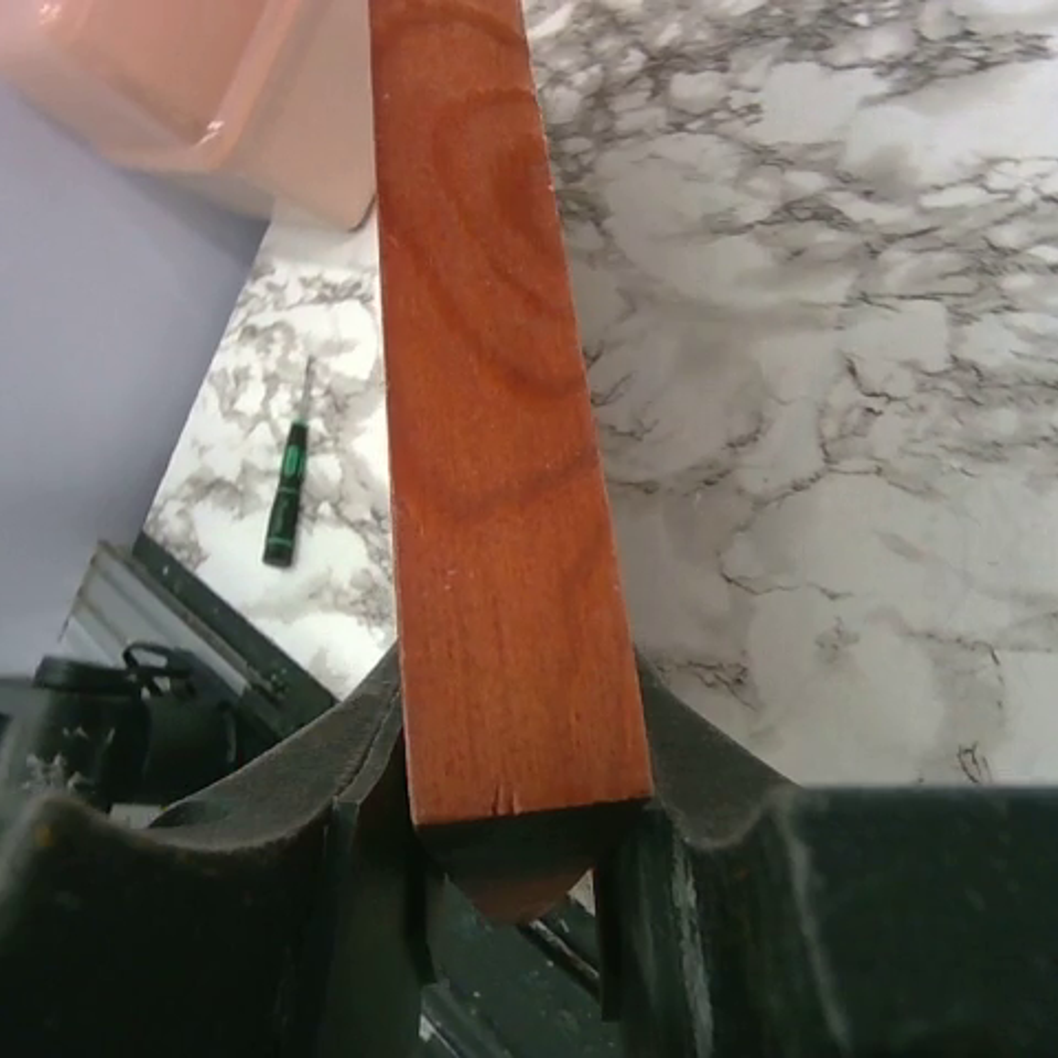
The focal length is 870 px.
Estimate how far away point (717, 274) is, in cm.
39.3
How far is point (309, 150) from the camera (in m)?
0.537
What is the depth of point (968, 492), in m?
0.300
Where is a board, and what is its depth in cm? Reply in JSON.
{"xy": [523, 715], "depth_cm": 7.1}
